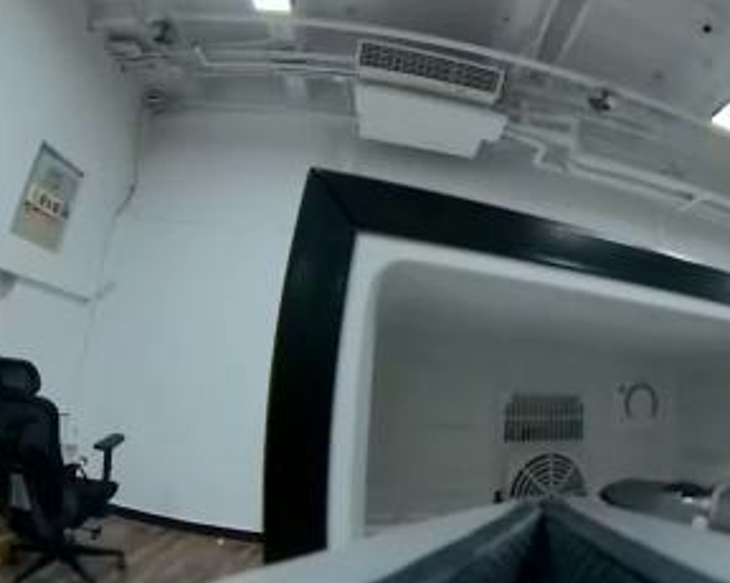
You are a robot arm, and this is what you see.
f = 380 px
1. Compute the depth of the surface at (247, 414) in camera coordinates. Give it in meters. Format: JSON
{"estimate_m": 2.586}
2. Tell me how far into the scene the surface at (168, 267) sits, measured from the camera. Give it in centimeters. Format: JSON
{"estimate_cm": 284.0}
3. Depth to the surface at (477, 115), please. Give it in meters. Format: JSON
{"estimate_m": 2.250}
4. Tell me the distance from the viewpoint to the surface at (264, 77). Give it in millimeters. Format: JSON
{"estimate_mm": 3038}
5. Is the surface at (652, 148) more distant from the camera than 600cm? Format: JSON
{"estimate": false}
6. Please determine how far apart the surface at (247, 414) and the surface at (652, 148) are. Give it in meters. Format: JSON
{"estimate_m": 3.630}
